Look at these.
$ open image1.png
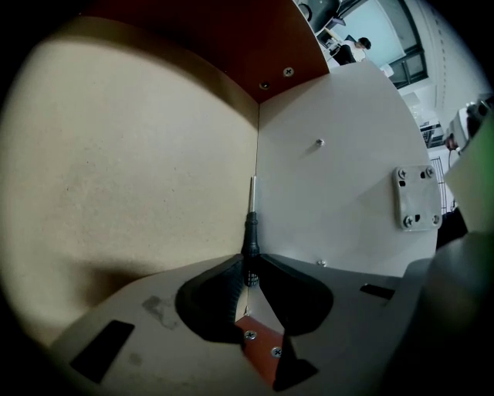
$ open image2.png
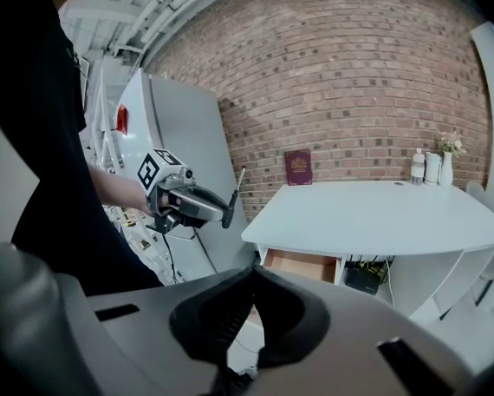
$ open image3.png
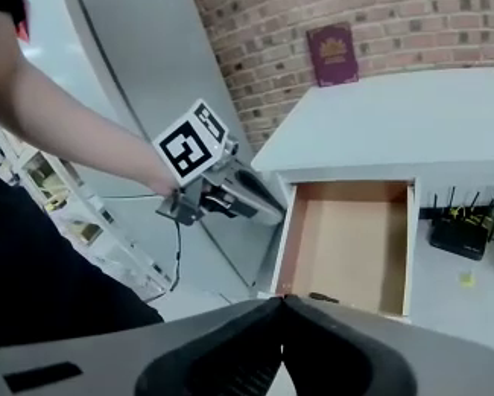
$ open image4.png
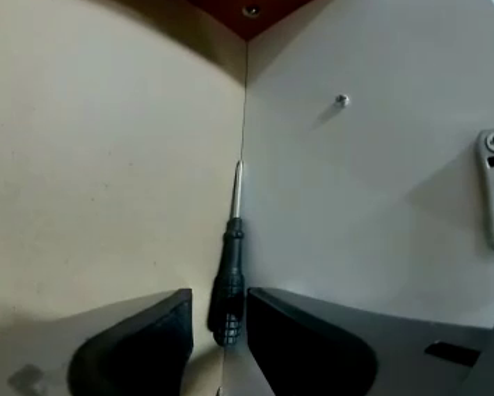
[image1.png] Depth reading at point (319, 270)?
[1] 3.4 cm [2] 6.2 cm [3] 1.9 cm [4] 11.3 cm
2
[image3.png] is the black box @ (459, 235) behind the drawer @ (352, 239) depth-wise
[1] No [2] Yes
2
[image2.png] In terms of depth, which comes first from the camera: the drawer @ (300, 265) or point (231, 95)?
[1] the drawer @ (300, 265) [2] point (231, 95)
1
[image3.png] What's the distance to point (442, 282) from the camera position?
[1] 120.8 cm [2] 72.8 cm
2
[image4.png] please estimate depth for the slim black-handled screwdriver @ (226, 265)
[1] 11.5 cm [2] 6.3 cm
1
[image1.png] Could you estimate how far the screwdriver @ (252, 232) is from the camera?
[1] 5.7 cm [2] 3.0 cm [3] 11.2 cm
3
